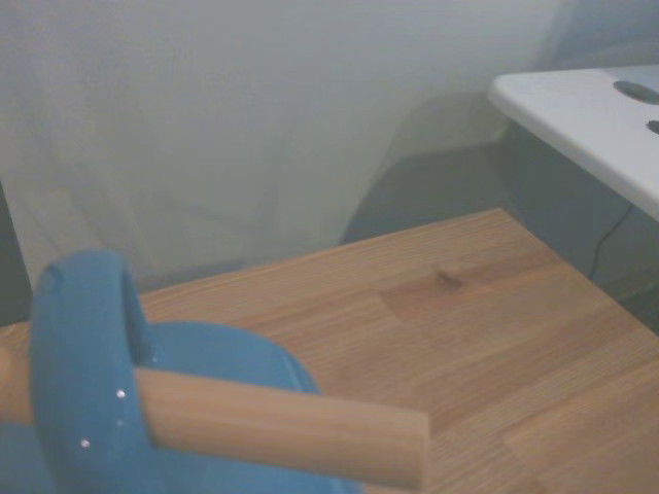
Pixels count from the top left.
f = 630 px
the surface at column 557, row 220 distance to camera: 1.222m
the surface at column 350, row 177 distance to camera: 0.839m
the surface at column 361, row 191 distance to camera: 0.870m
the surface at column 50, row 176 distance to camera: 0.614m
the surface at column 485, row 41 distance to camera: 0.811m
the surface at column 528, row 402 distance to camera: 0.383m
